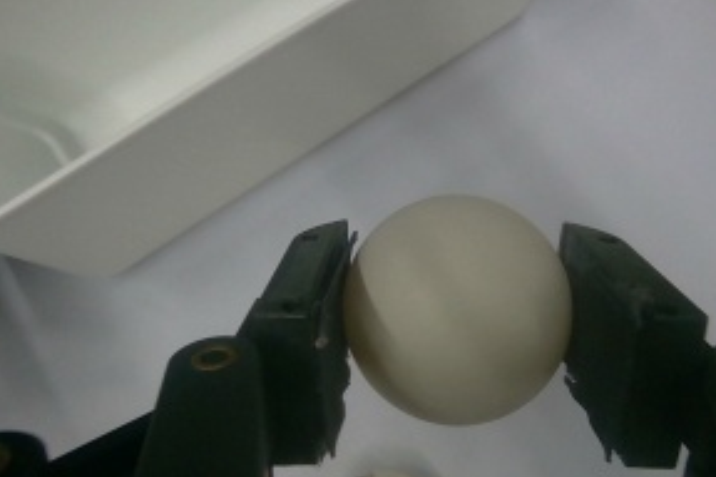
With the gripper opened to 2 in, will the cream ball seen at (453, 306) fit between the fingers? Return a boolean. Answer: True
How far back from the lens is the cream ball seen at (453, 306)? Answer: It's 0.087 m away.
